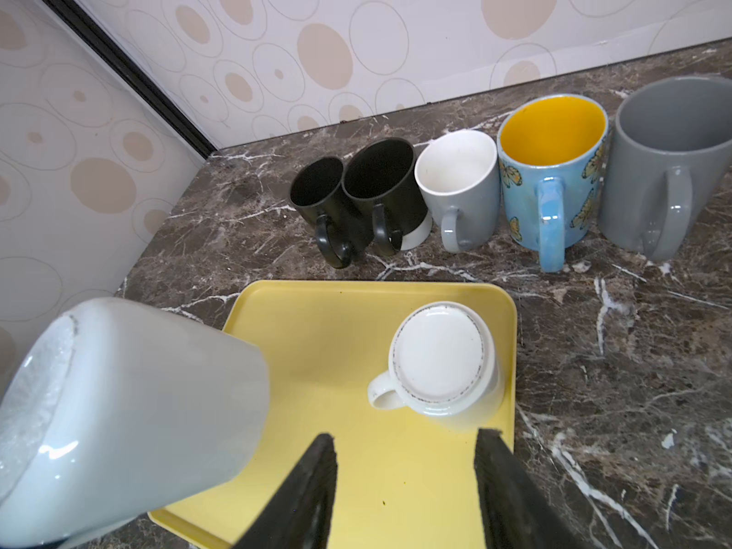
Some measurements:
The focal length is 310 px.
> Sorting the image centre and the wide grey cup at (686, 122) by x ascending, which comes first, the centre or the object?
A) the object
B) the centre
B
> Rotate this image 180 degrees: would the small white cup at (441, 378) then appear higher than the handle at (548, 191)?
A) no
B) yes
B
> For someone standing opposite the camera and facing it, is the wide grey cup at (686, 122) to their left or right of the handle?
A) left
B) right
A
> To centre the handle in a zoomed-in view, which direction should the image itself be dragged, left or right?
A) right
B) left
B
